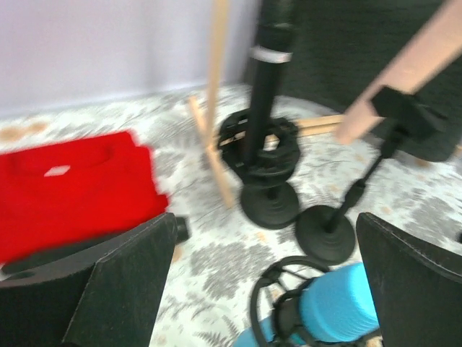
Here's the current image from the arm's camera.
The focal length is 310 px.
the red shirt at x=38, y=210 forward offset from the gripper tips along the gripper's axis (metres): 0.161
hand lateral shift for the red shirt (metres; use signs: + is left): +0.330
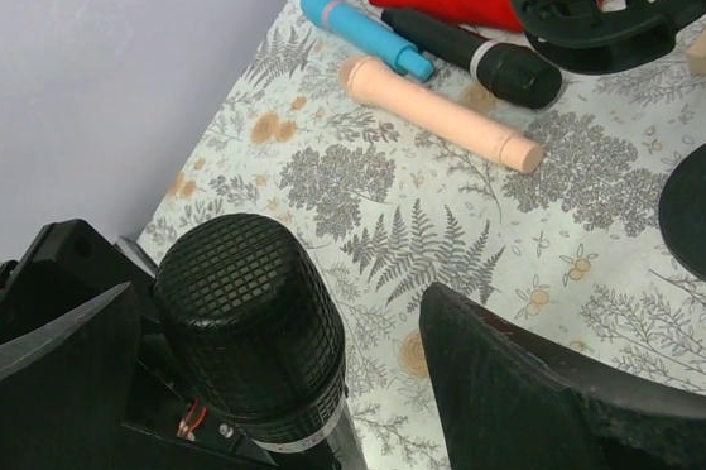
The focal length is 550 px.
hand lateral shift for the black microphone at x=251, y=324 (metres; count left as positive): +0.006
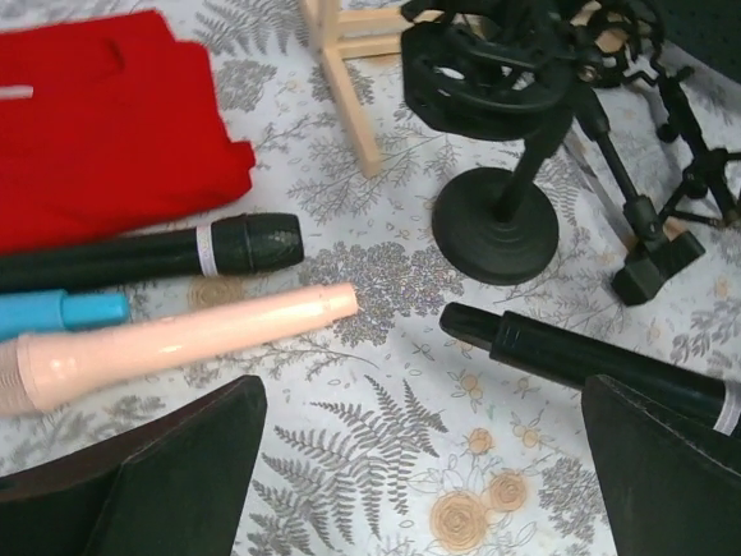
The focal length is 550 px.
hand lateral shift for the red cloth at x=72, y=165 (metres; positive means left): +0.254
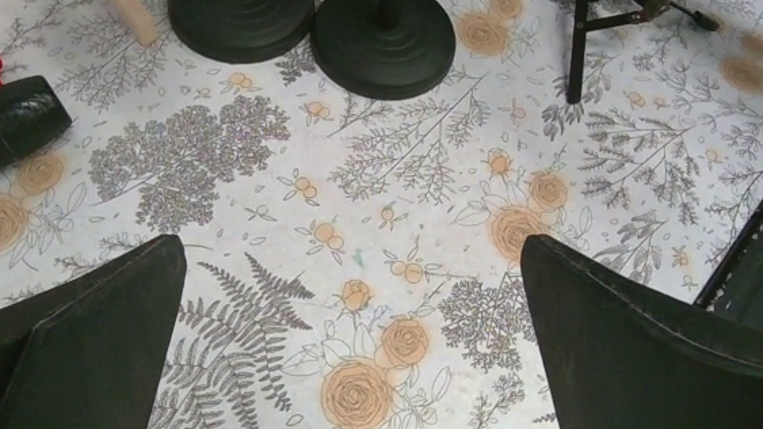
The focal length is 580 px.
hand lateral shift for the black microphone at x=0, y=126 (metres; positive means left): +0.208
